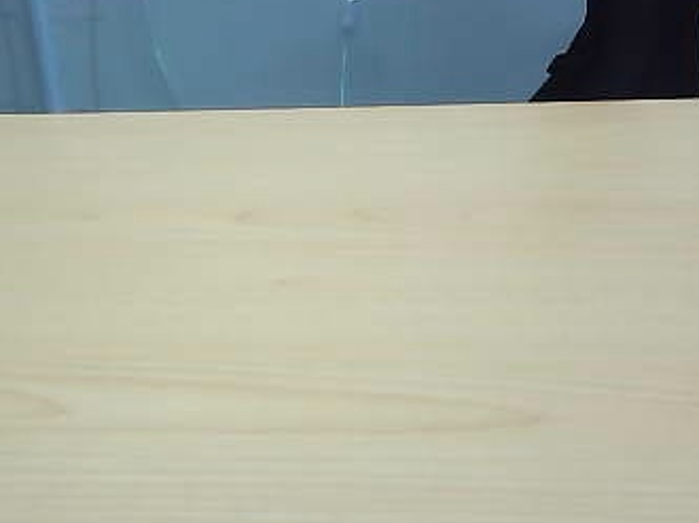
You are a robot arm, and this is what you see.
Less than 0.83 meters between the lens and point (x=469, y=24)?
no
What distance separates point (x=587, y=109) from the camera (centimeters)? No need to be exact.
Depth: 73 centimeters.
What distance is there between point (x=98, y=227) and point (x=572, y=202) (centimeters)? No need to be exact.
approx 28 centimeters
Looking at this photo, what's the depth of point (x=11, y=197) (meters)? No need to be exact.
Looks like 0.59 meters.
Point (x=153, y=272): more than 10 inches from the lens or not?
yes
